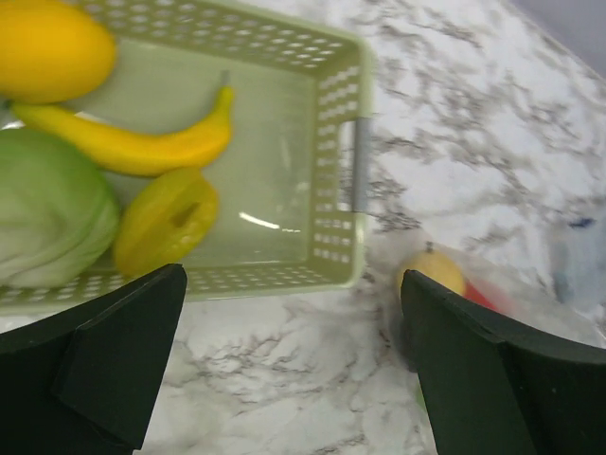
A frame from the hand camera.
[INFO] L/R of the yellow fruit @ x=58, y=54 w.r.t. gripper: left
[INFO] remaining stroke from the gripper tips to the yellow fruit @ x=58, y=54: 0.161 m
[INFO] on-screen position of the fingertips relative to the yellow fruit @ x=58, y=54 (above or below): below
